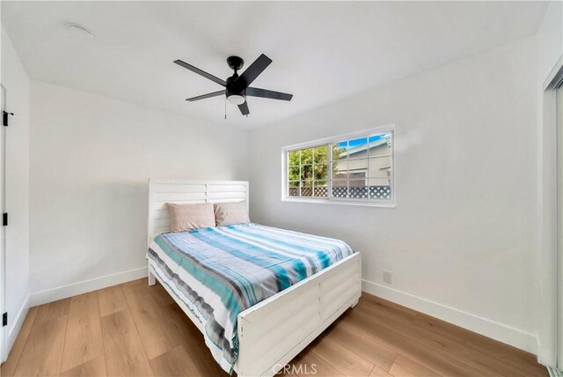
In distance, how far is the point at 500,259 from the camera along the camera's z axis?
1726 mm

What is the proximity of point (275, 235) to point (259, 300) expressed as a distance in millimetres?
1247

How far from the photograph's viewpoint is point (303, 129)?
329cm

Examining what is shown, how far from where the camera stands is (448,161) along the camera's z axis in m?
1.98

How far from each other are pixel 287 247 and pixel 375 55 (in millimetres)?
1918

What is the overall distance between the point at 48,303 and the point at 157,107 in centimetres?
261

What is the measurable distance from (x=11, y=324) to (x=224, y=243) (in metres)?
1.70

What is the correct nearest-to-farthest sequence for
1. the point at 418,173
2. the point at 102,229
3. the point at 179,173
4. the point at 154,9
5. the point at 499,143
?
the point at 154,9, the point at 499,143, the point at 418,173, the point at 102,229, the point at 179,173

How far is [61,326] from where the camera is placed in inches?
74.7

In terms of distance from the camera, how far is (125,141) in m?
2.84

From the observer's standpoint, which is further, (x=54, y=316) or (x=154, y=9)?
(x=54, y=316)

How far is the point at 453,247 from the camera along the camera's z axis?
195 centimetres

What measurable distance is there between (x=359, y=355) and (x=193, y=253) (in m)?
1.57

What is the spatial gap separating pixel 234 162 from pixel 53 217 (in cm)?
251

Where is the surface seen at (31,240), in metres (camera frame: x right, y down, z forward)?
(-2.63, 0.54, 2.23)

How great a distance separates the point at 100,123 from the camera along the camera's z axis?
104 inches

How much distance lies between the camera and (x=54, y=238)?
2.37 meters

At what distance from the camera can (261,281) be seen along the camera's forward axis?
1.42 meters

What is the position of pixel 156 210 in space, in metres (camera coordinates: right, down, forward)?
(-1.64, 0.28, 2.78)

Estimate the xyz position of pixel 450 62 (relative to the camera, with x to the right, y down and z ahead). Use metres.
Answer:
(1.55, -1.16, 1.95)

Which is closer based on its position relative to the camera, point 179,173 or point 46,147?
point 46,147

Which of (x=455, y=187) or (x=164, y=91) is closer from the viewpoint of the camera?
(x=455, y=187)

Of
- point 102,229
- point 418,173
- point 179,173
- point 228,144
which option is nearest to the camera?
point 418,173
